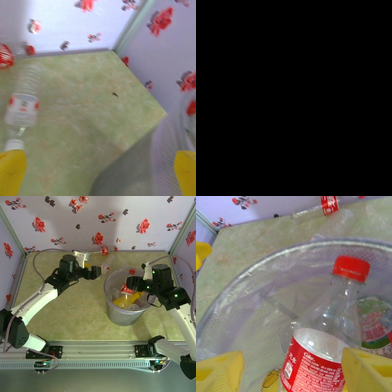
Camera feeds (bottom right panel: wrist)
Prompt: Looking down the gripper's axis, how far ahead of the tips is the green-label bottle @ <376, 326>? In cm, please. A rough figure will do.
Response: Around 7 centimetres forward.

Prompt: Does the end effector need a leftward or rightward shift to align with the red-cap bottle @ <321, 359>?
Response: Hmm, right.

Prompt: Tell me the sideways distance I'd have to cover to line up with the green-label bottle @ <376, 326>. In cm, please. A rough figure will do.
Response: 9 centimetres right.

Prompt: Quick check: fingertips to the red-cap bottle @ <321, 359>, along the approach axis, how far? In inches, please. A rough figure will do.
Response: 1 inch.

